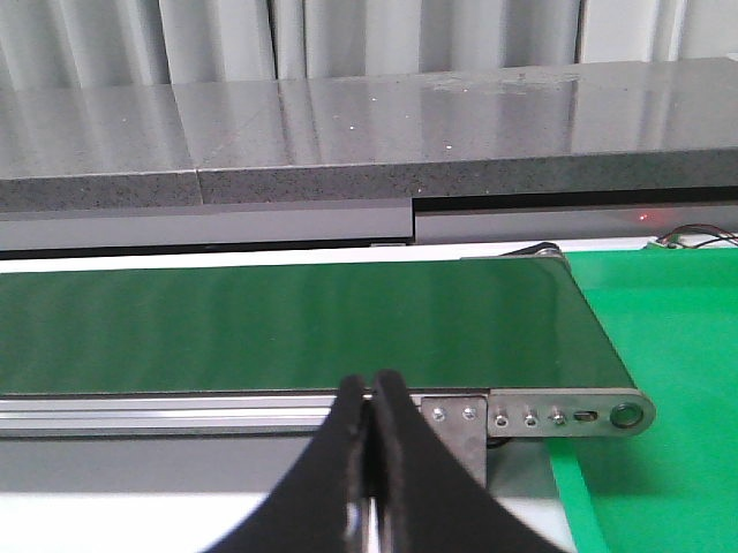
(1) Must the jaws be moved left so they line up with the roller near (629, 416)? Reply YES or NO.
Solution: NO.
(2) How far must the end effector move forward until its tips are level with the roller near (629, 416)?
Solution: Roughly 145 mm.
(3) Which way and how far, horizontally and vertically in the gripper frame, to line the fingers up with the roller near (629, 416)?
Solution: Right 128 mm and down 102 mm.
